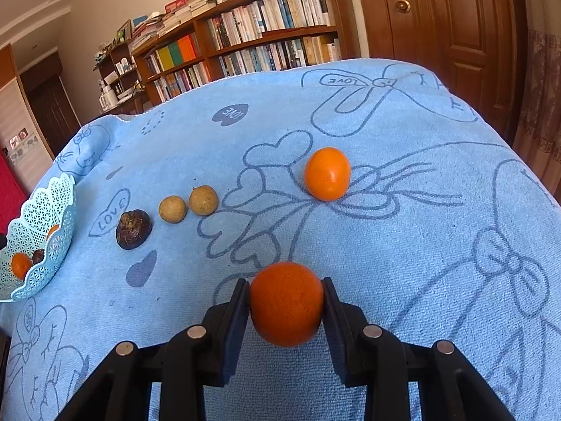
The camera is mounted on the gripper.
Which way does the orange at (285, 293) slide in the picture if it's pulled toward the dark wrinkled fruit at (134, 227), left or right?

Left.

Seen from the camera, does reaching the dark wrinkled fruit at (134, 227) from its left put the hand between the orange at (285, 293) and the dark wrinkled fruit at (134, 227)?

No.

Scanning this photo from bottom to top, which of the dark wrinkled fruit at (134, 227) or the orange at (285, 293) do you reach last?

The dark wrinkled fruit.

Which has less clearance from the photo's top edge, the dark wrinkled fruit at (134, 227) or the orange at (285, 293)?

The dark wrinkled fruit.

